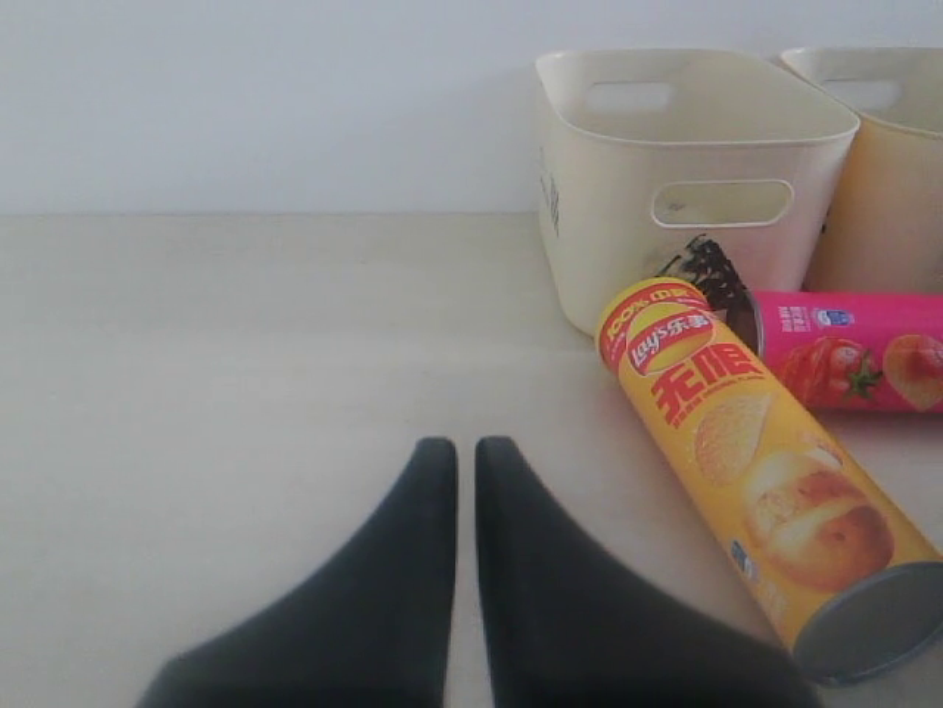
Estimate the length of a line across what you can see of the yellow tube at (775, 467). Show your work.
True span ≈ 22.1 cm
Edge pixels: (652, 280), (901, 658)
Span in the image = √((901 - 652)² + (658 - 280)²) = 453 px
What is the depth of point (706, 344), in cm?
37.4
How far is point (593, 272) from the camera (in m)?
0.476
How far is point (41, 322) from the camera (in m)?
0.539
